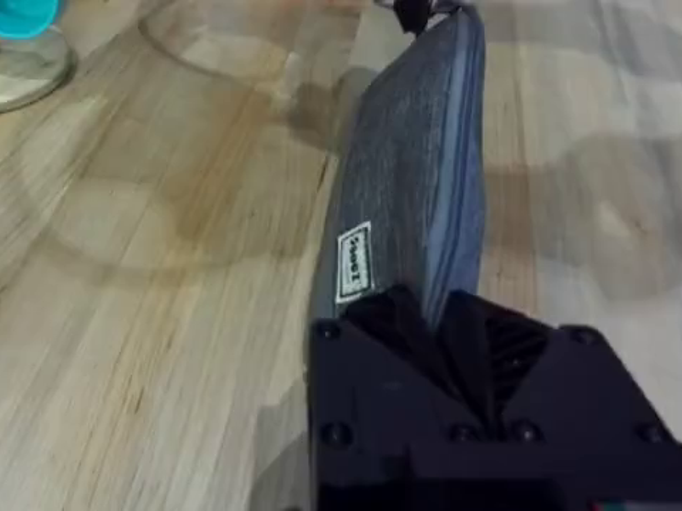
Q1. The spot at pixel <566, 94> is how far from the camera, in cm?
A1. 43.0 centimeters.

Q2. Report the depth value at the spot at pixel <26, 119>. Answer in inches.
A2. 11.9 inches.

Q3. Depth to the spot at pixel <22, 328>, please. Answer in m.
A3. 0.231 meters.

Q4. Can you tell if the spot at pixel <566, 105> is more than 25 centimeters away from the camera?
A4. Yes.

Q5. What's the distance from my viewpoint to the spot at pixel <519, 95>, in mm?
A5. 416 millimeters.

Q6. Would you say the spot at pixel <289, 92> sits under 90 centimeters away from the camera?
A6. Yes.

